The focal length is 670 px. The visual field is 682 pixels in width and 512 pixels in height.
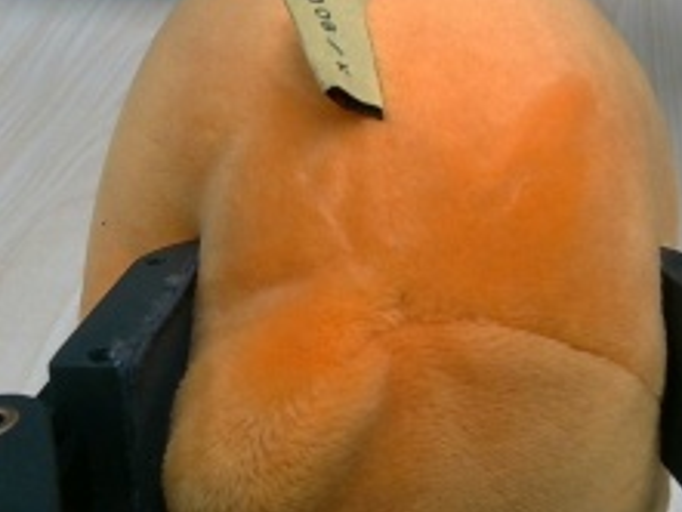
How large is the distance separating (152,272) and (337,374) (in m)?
0.031

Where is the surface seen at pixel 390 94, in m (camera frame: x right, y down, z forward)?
(0.005, -0.018, 0.074)

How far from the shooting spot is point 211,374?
71mm

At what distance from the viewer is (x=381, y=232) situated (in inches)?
2.74

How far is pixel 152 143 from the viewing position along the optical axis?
89mm

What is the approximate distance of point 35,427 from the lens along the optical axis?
0.207 feet

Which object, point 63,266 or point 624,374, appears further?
point 63,266

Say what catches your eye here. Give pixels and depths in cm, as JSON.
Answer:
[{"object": "small tan label", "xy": [334, 41], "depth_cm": 7.4}]

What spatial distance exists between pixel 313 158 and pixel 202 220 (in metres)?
0.019

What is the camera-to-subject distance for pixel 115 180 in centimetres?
9.8

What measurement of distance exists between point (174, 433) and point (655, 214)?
0.065 meters

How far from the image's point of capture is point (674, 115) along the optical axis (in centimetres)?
23.7

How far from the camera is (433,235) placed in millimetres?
70

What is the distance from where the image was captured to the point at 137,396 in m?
0.068

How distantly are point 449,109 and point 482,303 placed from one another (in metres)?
0.022

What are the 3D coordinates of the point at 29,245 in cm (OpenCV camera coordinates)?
(-10.1, -0.4, 21.8)
